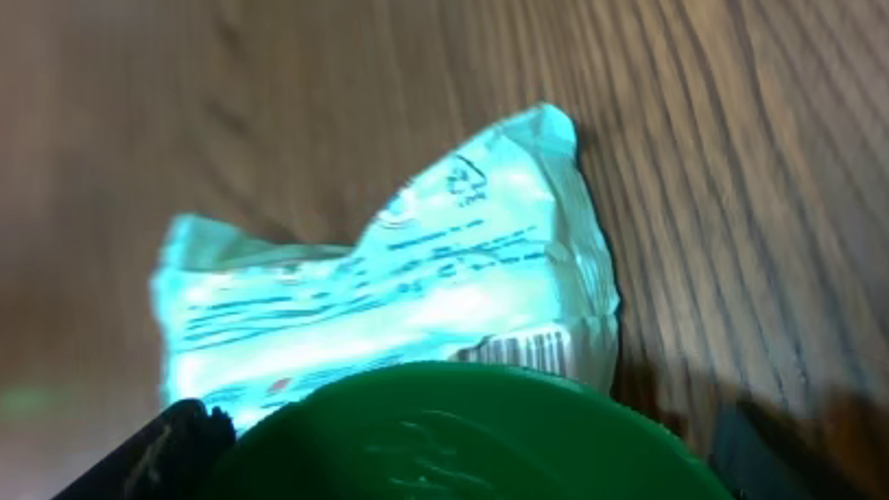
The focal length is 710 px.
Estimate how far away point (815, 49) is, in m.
0.159
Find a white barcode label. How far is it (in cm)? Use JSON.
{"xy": [531, 348], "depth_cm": 15.1}
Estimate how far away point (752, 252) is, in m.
0.156
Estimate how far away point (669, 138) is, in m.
0.172
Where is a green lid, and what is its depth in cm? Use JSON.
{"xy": [444, 468], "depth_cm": 8.5}
